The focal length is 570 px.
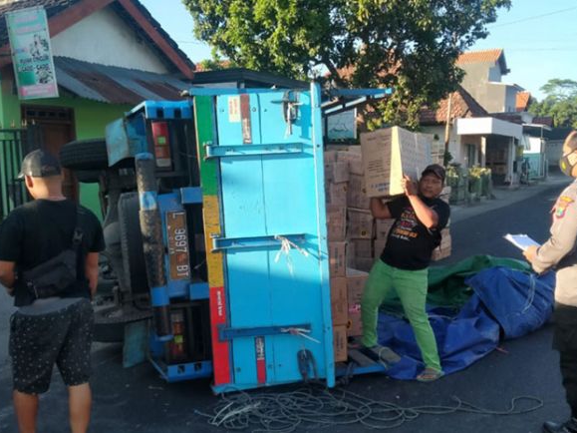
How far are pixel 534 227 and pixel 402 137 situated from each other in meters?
10.7

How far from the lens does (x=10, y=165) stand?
8.40 m

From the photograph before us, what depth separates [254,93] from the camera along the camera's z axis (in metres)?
3.95

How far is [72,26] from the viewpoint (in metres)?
10.1

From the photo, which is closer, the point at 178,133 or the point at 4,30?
the point at 178,133

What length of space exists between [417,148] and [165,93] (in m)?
7.25

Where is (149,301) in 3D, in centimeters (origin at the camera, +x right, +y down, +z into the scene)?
(-110, 68, 458)

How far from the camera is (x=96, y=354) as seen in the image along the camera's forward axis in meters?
5.30

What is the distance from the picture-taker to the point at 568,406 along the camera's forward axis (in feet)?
12.9

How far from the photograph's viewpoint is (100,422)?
388 centimetres

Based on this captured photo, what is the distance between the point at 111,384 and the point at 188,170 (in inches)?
71.4

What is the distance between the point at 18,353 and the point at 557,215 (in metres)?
3.24

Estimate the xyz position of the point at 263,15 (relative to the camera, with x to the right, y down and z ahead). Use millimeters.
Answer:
(-571, -4618, 13175)

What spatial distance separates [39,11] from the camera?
25.6ft

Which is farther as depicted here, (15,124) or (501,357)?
(15,124)

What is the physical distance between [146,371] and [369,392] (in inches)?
72.8

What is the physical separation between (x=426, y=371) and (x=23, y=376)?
2.83 meters

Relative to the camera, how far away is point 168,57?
12460mm

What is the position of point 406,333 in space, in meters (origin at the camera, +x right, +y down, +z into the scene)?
(1.06, 1.05, 5.12)

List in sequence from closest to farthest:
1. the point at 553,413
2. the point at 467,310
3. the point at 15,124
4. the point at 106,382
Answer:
the point at 553,413, the point at 106,382, the point at 467,310, the point at 15,124

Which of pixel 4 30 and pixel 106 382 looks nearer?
pixel 106 382

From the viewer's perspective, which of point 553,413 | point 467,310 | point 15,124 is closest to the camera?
point 553,413

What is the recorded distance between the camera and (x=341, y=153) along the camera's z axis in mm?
6105
